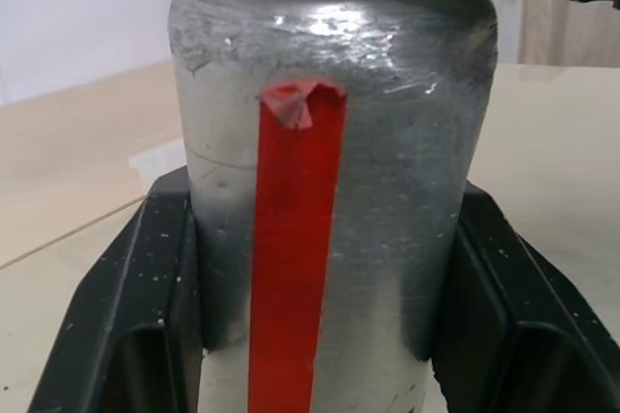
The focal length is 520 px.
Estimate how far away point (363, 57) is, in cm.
5.6
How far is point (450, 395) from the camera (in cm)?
7.2
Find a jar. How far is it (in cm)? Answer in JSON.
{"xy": [329, 215], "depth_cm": 6.1}
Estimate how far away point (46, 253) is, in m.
0.310
